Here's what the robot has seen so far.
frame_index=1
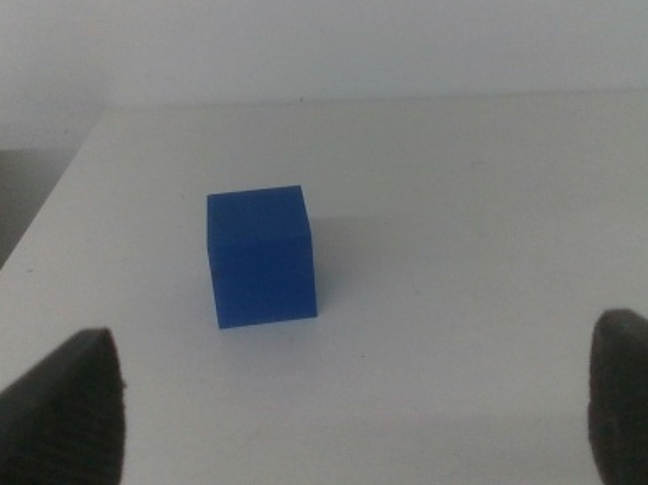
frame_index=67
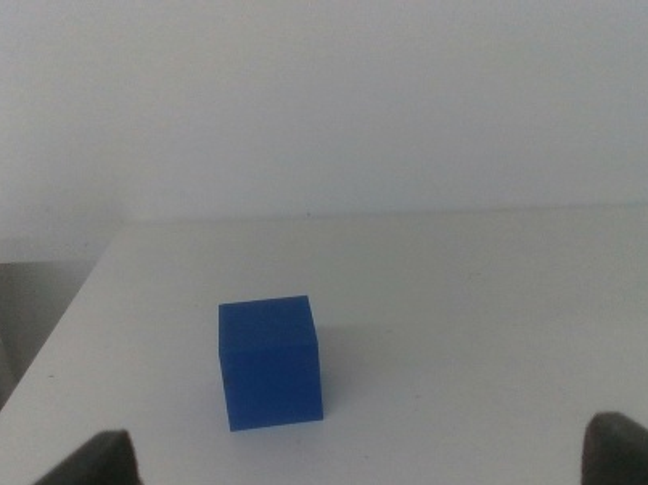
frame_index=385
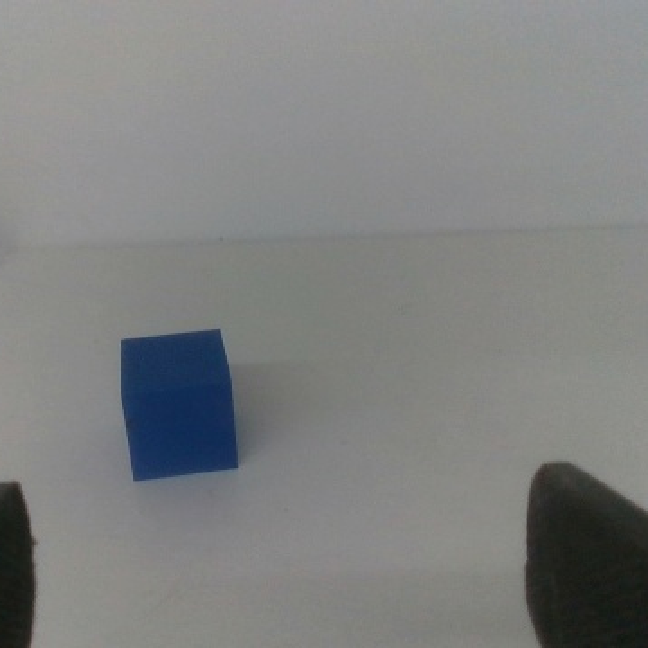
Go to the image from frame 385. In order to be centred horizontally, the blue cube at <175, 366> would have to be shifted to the right.
